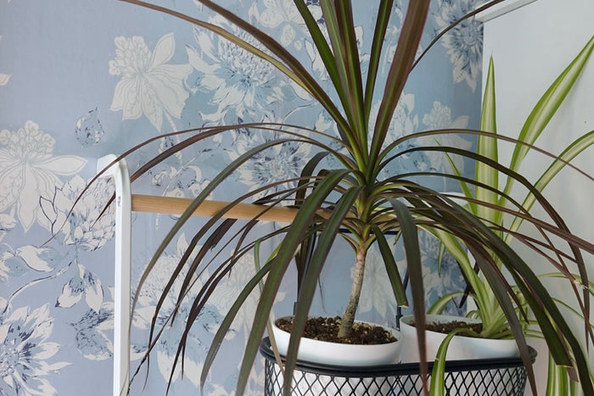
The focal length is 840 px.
How big is the plant trunk along its longest side?
[A] 24.3 cm
[B] 36.6 cm
[C] 16.1 cm
[D] 10.7 cm
Answer:
[D]
Work out how long the second white planter at [456, 343] is.
[A] 8.1 cm
[B] 14.2 cm
Answer:
[B]
Longest side of the white ceramic plant pot at [342, 350] — how long?
[A] 34.8 cm
[B] 56.3 cm
[C] 13.3 cm
[D] 21.5 cm
Answer:
[C]
